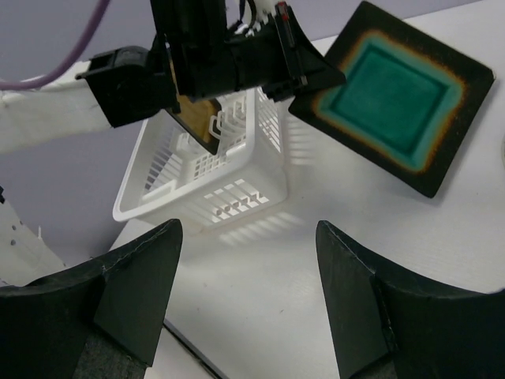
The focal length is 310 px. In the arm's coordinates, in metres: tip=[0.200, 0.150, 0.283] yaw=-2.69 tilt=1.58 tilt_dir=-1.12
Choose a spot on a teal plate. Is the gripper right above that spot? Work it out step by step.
Teal plate: at (407, 104)
Going straight down, the gripper lands at: (406, 346)
Gap right in the image: about 0.097 m
Gap up in the image: about 0.263 m
Image right, in the arm's axes = (cos(yaw), sin(yaw)) = (cos(-2.69), sin(-2.69)) = (-0.900, -0.436)
Image up, in the arm's axes = (-sin(yaw), cos(yaw)) = (0.436, -0.900)
Move = gap right * image right + gap up * image up = 0.097 * (-0.900, -0.436) + 0.263 * (0.436, -0.900) = (0.027, -0.279) m
Target = tip + move = (0.200, 0.150) + (0.027, -0.279) = (0.227, -0.129) m
Distance to move = sqrt(0.027^2 + (-0.279)^2) = 0.280 m
Lined up (within 0.02 m)? 0.280 >= 0.02, so no
